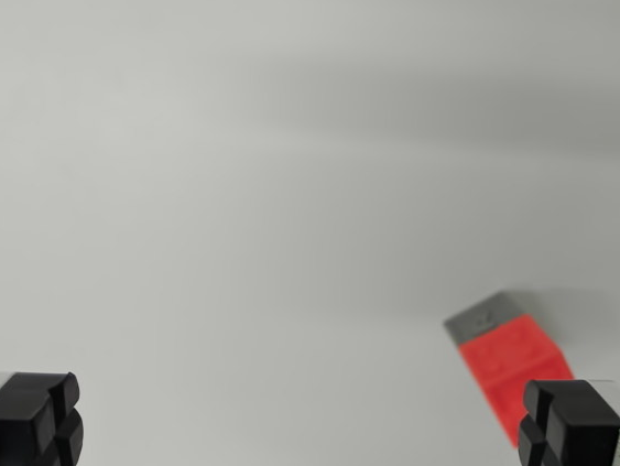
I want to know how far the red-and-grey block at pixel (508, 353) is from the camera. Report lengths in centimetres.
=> 37 cm
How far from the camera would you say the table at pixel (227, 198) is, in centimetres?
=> 43 cm
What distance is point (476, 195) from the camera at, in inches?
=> 17 in
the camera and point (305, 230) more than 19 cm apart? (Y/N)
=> Y
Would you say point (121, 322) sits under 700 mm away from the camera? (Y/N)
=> Y
